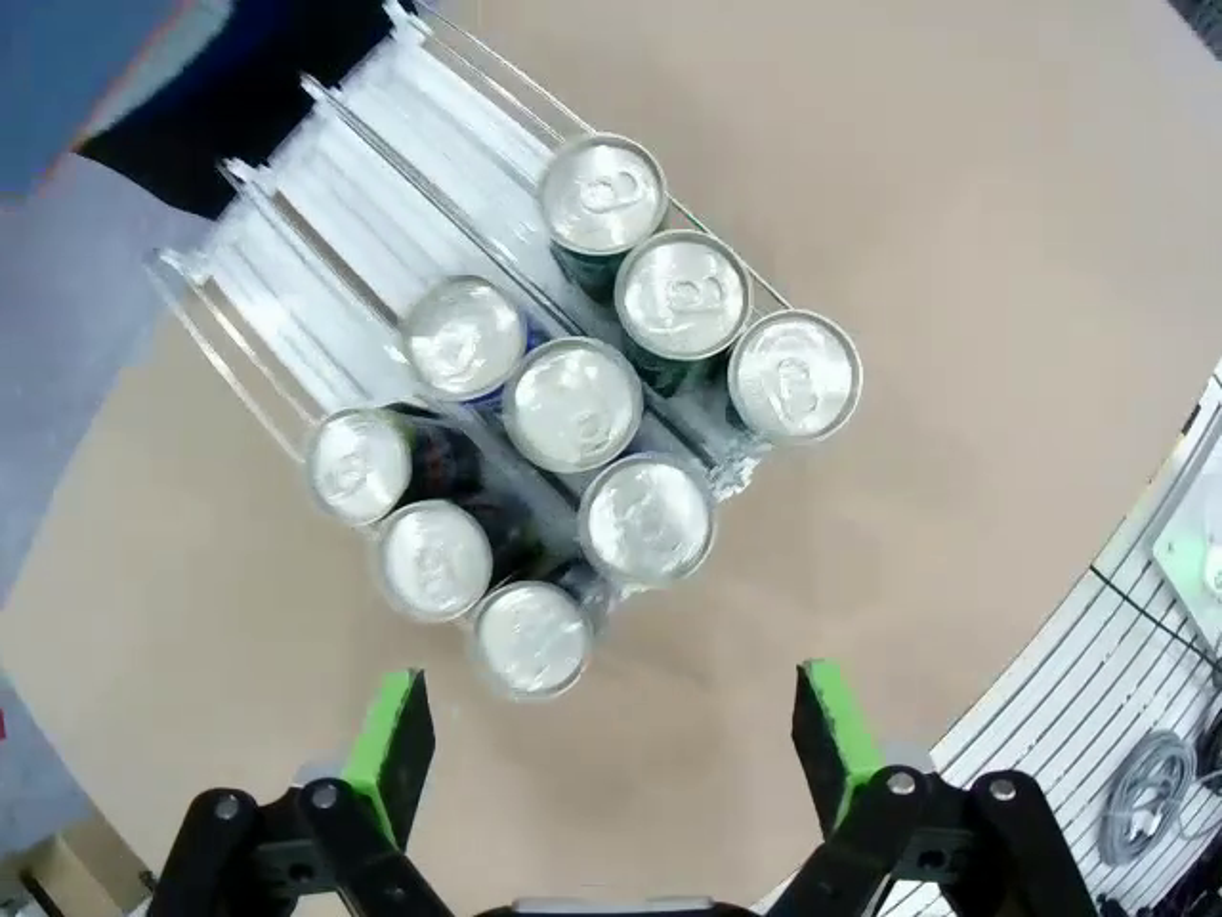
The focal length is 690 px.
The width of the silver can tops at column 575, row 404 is 5 centimetres.
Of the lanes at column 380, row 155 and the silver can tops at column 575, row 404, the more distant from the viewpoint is the lanes.
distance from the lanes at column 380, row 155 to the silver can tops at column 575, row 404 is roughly 27 centimetres
